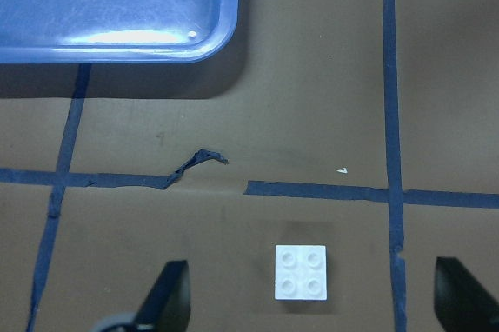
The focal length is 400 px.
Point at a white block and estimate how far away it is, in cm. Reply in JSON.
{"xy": [300, 264], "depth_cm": 24.8}
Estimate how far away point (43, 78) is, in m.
0.312
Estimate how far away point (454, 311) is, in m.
0.129
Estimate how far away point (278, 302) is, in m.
0.259
